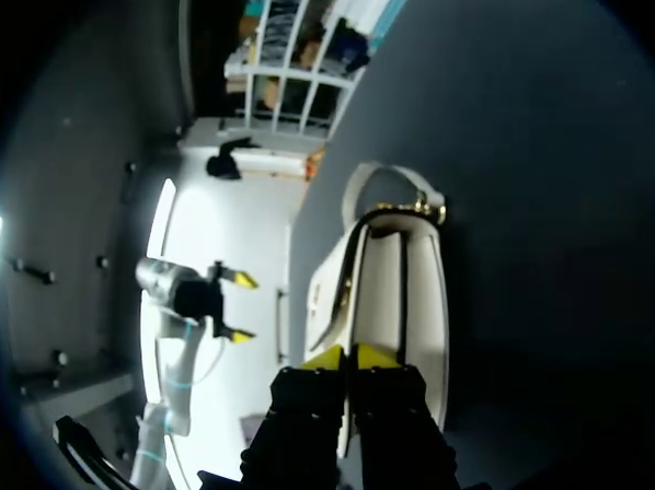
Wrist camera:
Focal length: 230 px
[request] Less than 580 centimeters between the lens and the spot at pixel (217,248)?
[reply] Yes
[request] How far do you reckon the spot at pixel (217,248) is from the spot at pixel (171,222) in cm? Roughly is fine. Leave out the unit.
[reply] 88
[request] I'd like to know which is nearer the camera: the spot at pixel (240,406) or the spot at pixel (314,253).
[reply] spot at pixel (314,253)
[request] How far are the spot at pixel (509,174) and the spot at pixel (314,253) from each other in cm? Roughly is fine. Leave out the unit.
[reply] 48
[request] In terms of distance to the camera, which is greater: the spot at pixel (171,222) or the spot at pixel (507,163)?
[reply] spot at pixel (171,222)
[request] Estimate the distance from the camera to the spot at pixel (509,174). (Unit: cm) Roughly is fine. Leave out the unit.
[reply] 9
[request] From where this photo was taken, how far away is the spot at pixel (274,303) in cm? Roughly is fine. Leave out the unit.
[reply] 274
